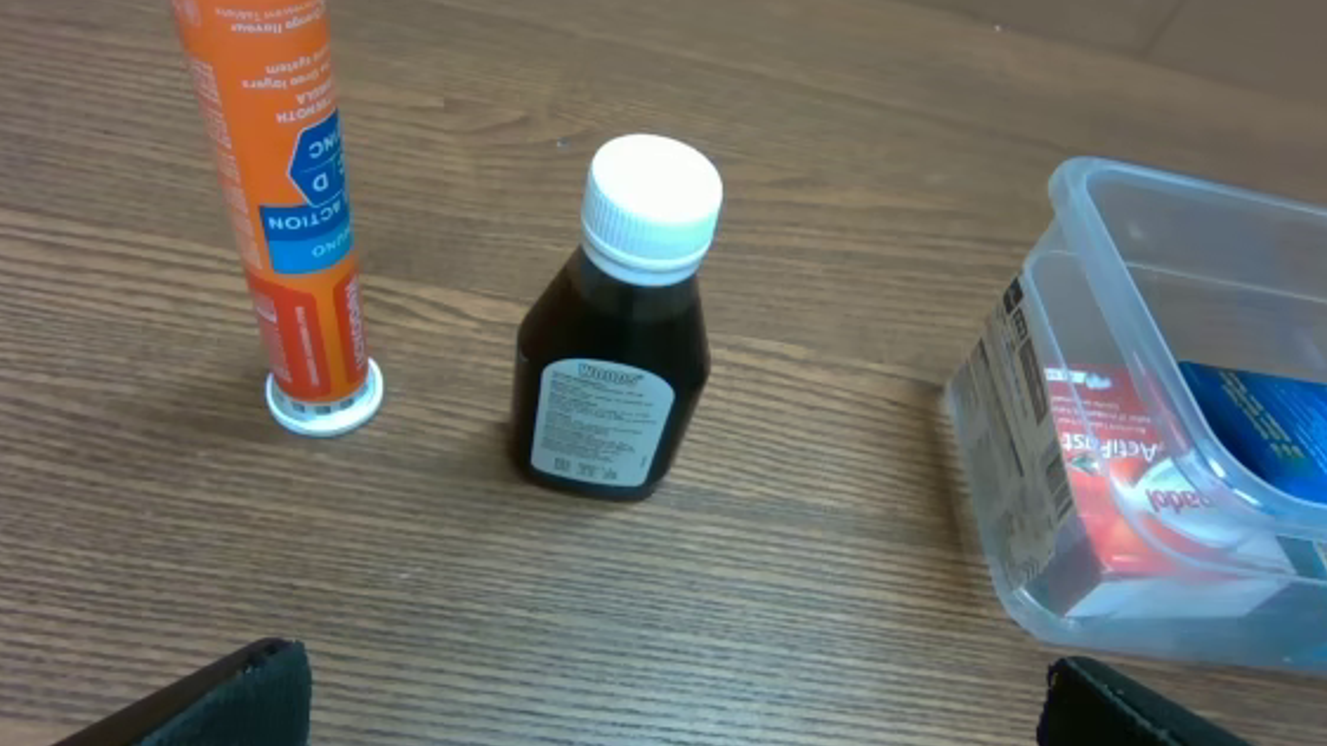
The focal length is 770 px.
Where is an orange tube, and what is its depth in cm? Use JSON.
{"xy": [253, 31], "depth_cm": 14.0}
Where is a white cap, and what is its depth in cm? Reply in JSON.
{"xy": [652, 201], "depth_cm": 15.9}
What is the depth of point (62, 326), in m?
0.237
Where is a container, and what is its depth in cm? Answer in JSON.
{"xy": [1160, 560], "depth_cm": 19.4}
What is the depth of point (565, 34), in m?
0.411
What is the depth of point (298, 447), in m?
0.230
